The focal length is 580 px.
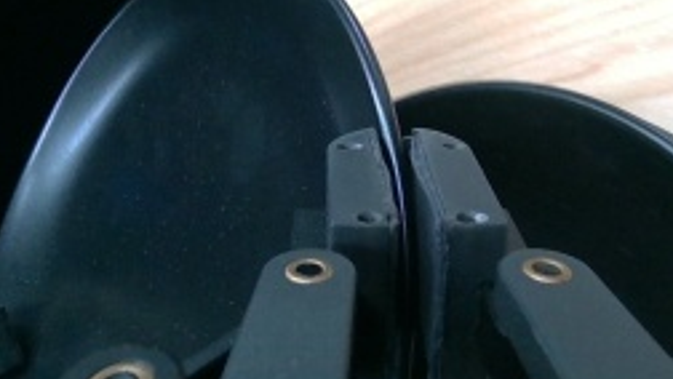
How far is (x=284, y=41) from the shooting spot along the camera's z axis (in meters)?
0.165

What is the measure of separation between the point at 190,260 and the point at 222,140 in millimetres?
39

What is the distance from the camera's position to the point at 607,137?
0.133m

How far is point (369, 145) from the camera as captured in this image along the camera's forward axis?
9.8 cm

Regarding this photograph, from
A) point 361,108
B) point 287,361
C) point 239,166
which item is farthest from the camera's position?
point 239,166

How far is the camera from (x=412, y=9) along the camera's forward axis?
0.274 m

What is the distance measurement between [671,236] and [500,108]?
5.5 cm

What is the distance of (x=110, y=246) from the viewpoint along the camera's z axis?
0.708 ft

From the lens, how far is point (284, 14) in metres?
0.164

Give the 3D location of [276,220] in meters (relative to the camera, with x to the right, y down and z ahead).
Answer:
(-0.016, 0.008, 0.160)

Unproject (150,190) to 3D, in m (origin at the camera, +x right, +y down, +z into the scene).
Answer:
(-0.066, 0.000, 0.209)

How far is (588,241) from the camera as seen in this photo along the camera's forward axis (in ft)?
0.452

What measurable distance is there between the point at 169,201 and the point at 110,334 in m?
0.050

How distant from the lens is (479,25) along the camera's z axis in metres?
0.234

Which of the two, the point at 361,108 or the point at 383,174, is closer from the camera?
the point at 383,174

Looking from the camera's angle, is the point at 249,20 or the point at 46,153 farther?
the point at 46,153

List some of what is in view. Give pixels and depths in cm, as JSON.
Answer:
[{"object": "plate", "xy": [196, 156], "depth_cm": 19.5}]

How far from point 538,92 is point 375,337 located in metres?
0.094
